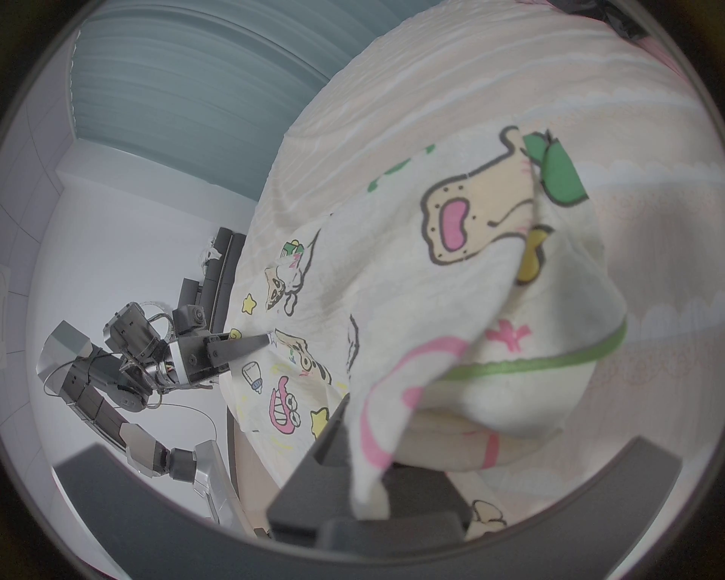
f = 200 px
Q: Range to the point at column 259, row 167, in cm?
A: The point at column 259, row 167 sits about 158.0 cm away.
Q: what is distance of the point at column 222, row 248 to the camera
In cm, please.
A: It's about 179.7 cm away.
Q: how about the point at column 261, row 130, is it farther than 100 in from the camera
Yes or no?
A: No.
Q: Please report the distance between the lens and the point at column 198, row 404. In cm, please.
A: It's roughly 158.3 cm from the lens.
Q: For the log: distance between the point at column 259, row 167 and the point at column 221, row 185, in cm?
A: Straight line: 59.0 cm.
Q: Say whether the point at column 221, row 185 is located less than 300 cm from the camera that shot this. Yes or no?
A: Yes.
